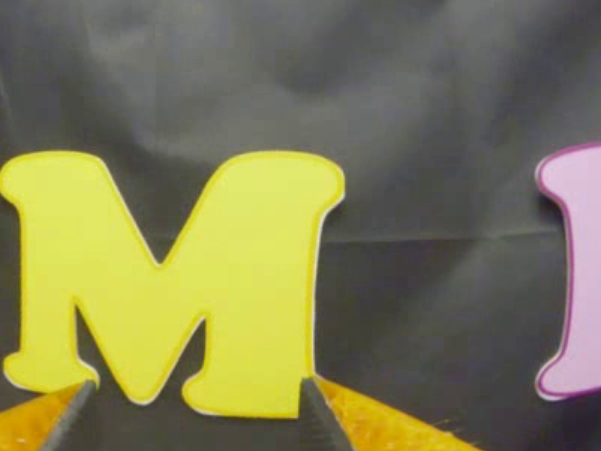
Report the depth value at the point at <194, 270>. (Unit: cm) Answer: 45.5 cm
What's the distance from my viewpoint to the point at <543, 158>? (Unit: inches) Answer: 18.1 in
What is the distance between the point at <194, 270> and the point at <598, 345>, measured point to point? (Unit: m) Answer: 0.443 m
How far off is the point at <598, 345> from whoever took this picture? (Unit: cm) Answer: 42.8 cm
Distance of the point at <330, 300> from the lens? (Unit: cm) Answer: 46.2 cm
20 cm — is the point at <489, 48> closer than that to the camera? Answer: No
